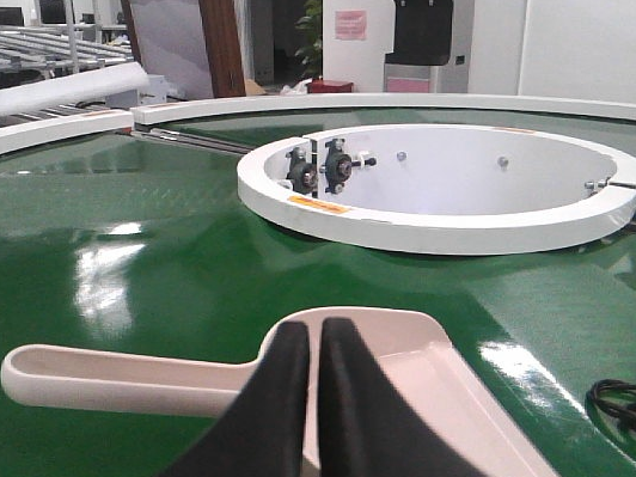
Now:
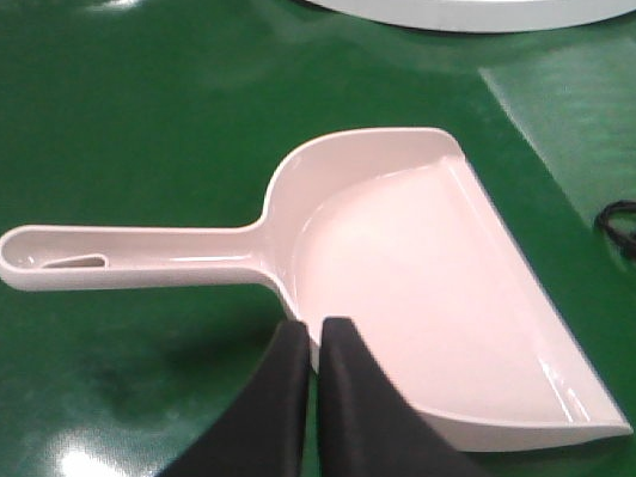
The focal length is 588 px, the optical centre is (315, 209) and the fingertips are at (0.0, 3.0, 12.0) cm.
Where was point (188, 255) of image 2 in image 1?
[185, 385]
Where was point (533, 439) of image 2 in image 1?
out of view
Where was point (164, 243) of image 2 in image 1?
[162, 376]
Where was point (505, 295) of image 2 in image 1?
[504, 461]
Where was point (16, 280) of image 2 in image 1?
[20, 389]
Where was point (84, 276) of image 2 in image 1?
[83, 387]
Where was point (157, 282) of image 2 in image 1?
[152, 403]
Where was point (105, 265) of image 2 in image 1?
[104, 385]
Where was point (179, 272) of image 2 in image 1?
[176, 391]
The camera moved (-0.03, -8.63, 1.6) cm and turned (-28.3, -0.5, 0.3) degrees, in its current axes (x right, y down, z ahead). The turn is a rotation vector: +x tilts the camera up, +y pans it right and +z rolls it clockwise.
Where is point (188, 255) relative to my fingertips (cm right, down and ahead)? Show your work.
Match in image 1: (185, 385)
Lens distortion: small
Without the rotation = (185, 385) rotated by (28.3, 0.5, -0.3) degrees = (193, 89)
Parallax in y = 89 − 255 = -166 px
Pixels from centre = 89 − 209 = -120 px
Depth = (focal length × move down − pixels from centre × move ahead) / parallax = (588 × (-8.63) − (-120) × 1.6) / (-166) = (-5074.44 − (-192)) / (-166) = -4882.44 / (-166) = 29.4 cm
Right of the camera = (x − centre x) × depth / focal length = (188 − 315) × 29.4 / 588 = -6.3 cm
Down from the camera = (y − centre y) × depth / focal length = (255 − 209) × 29.4 / 588 = 2.3 cm
Offset = (right, down, depth) − fingertips = (-6.3, 2.3, 29.4) − (0.0, 3.0, 12.0) = (-6.3, -0.7, 17.4) cm
Between the fingers? no
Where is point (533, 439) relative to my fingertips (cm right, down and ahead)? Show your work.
Match in image 1: out of view, so can't triangulate
Estimated depth ≈ 28.7 cm
Right of the camera = (x − centre x) × depth / focal length = (533 − 315) × 28.7 / 588 = 10.6 cm
Down from the camera = (y − centre y) × depth / focal length = (439 − 209) × 28.7 / 588 = 11.2 cm
Offset = (right, down, depth) − fingertips = (10.6, 11.2, 28.7) − (0.0, 3.0, 12.0) = (10.6, 8.2, 16.7) cm
Between the fingers? no
